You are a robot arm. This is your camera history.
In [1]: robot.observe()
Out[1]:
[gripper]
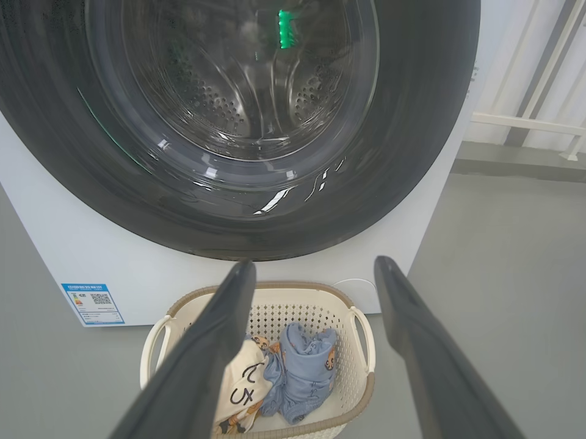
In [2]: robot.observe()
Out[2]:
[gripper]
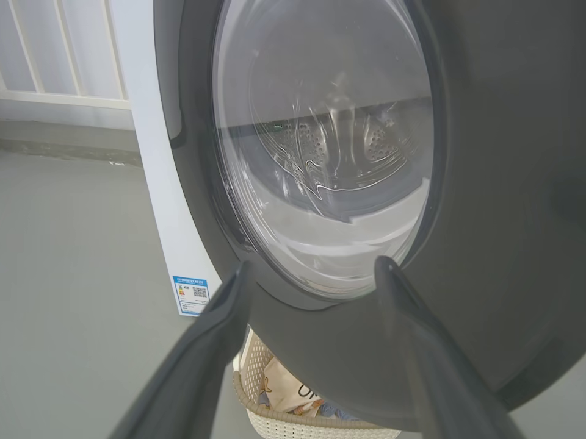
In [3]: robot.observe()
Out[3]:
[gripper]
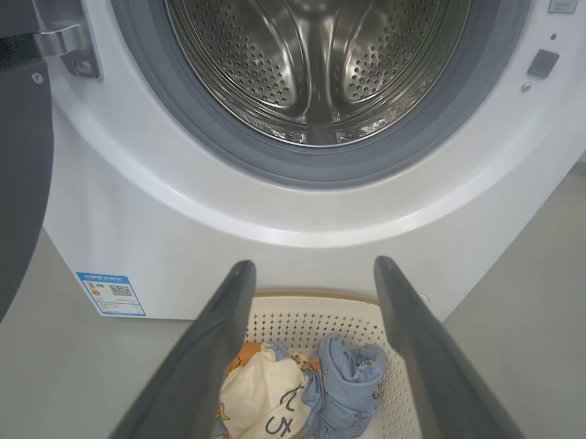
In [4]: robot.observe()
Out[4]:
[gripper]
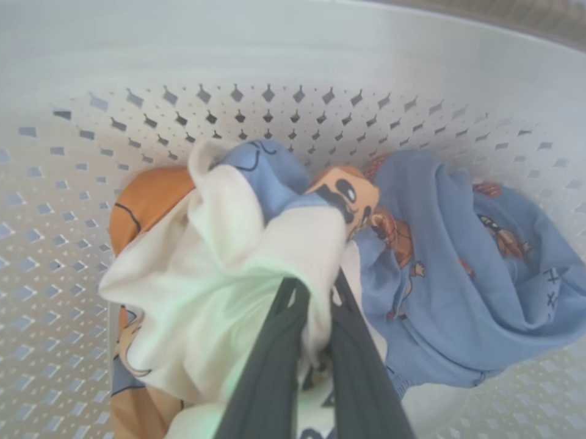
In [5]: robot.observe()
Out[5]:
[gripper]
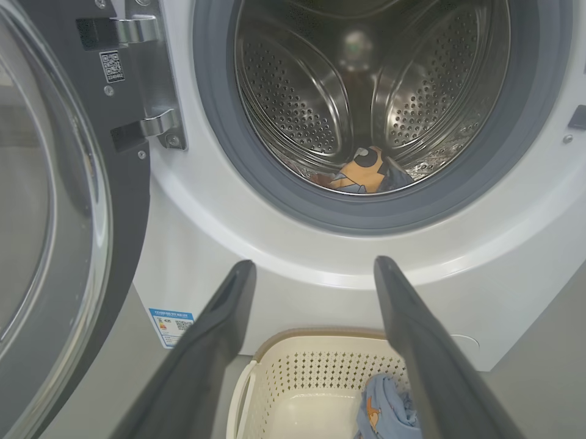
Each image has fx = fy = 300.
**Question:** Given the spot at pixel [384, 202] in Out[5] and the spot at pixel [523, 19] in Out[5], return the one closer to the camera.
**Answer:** the spot at pixel [523, 19] in Out[5]

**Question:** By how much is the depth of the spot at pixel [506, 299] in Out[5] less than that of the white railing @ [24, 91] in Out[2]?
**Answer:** 84.8 cm

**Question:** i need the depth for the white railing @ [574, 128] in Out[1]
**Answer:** 114.6 cm

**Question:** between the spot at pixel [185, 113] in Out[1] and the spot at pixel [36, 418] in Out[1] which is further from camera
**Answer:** the spot at pixel [36, 418] in Out[1]

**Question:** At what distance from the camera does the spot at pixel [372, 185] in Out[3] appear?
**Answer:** 33.0 cm

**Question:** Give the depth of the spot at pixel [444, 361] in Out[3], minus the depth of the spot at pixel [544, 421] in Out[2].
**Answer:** -41.7 cm

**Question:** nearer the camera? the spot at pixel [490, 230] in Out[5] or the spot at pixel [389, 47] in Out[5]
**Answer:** the spot at pixel [490, 230] in Out[5]

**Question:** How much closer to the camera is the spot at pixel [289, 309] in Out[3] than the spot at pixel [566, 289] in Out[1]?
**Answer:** 26.3 cm

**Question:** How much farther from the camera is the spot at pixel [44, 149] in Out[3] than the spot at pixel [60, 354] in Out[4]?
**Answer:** 8.9 cm

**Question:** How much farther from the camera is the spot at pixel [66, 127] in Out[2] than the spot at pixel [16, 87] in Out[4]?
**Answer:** 128.9 cm

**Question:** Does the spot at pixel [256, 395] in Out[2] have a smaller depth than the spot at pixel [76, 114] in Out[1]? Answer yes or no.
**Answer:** no

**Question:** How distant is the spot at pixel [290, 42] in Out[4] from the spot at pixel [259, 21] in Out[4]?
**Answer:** 1.2 cm

